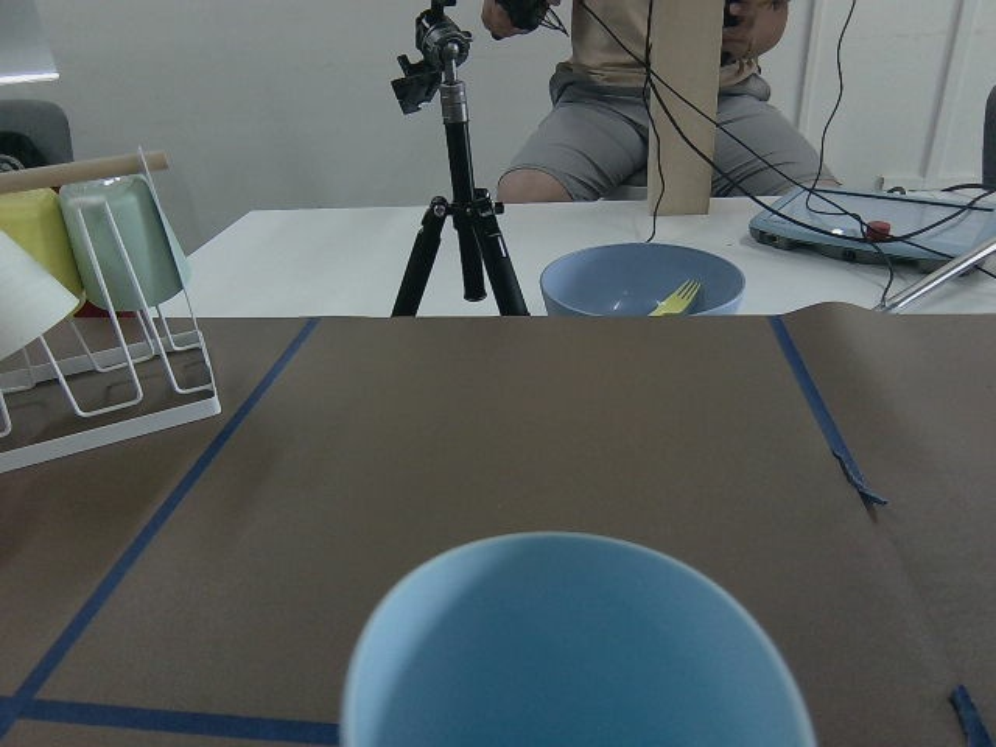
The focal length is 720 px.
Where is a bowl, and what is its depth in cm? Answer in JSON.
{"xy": [617, 279], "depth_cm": 78.1}
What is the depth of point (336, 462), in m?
0.46
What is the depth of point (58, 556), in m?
0.40
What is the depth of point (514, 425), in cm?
48.7
